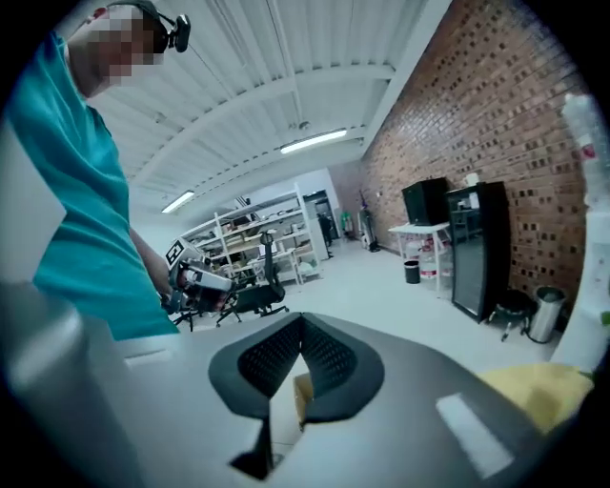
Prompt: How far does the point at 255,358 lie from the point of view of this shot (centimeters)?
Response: The depth is 6.2 cm.

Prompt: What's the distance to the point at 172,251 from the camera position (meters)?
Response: I'd estimate 0.276 m.

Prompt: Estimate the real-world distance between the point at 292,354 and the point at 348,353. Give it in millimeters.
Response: That's roughly 51 mm.

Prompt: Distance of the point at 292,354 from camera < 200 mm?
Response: Yes

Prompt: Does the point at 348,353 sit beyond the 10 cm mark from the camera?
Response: No

